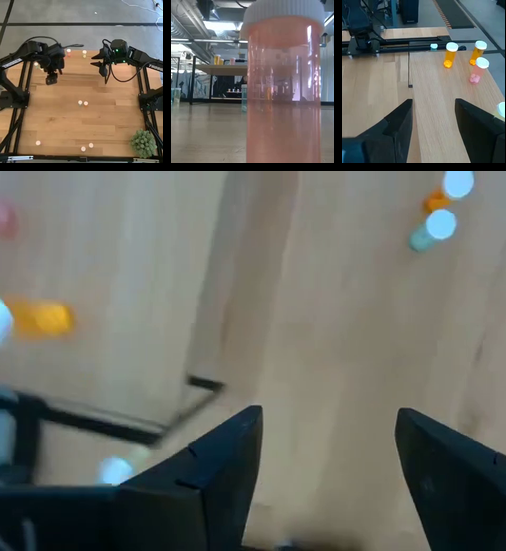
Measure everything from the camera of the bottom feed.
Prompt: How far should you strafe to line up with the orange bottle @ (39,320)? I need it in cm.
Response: Left by 17.3 cm.

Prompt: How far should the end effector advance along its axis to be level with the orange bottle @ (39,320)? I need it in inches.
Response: Approx. 4.4 in.

